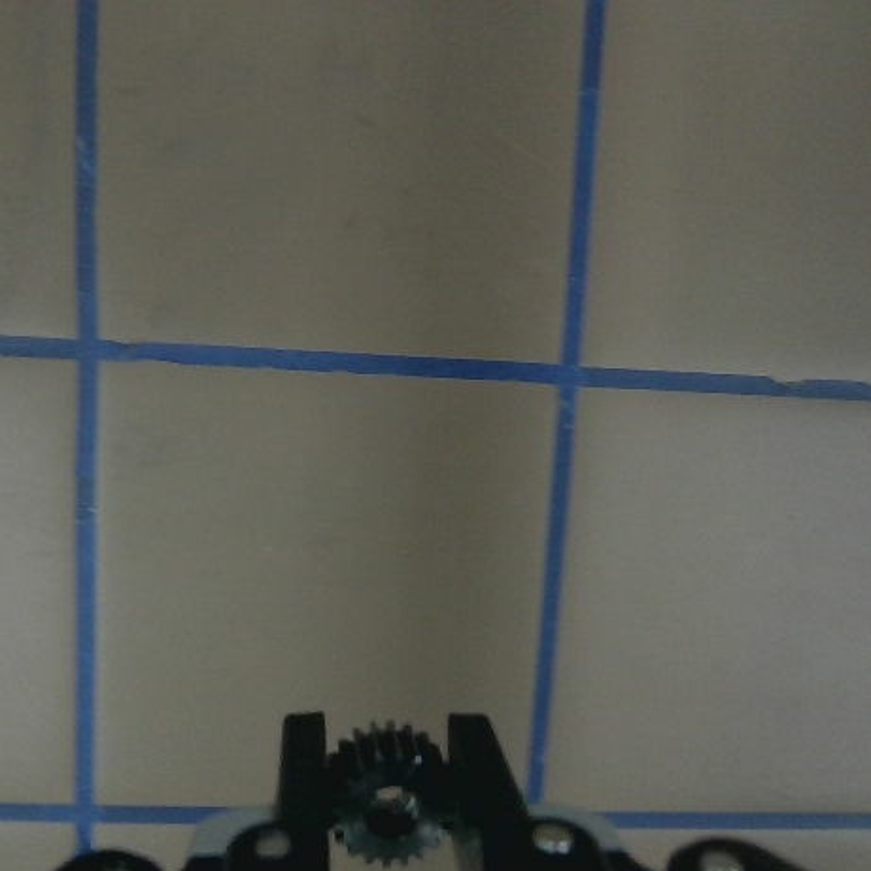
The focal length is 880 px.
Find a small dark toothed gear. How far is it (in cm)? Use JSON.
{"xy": [386, 769], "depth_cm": 13.8}
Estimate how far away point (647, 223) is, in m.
0.43
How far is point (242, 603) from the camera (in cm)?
44.9
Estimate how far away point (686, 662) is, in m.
0.47
